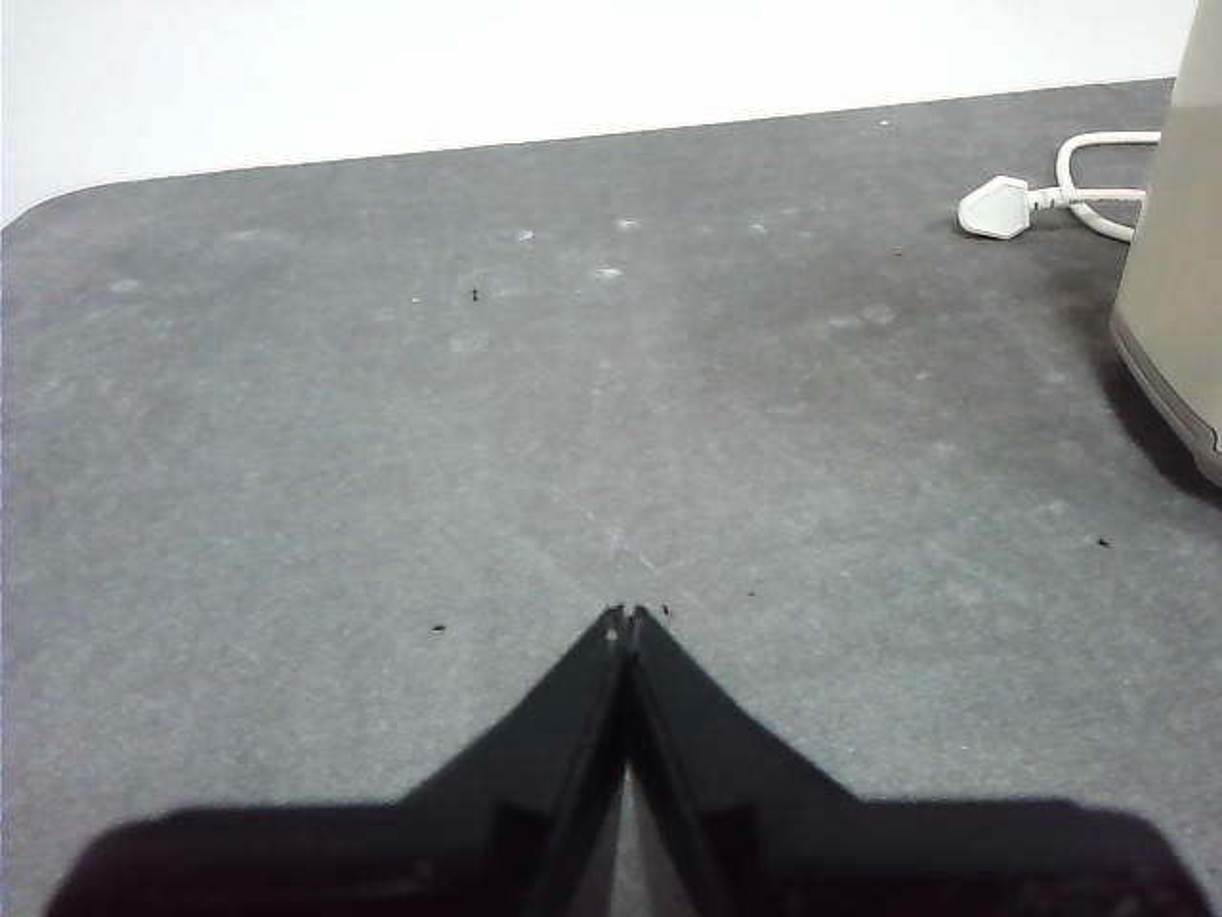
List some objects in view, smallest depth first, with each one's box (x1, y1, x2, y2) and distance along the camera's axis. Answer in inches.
beige appliance: [1111, 0, 1222, 485], 12.1 in
white power plug: [959, 176, 1031, 239], 18.9 in

